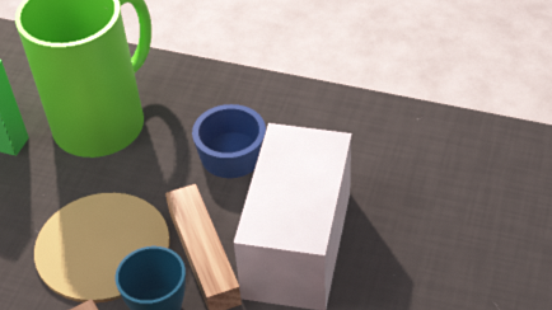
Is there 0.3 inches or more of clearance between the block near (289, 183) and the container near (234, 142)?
Yep

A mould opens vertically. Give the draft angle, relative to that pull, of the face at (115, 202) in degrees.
~90 deg

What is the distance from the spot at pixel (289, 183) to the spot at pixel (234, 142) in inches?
~4.8 inches

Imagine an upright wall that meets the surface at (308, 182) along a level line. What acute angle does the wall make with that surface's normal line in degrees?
~0 deg

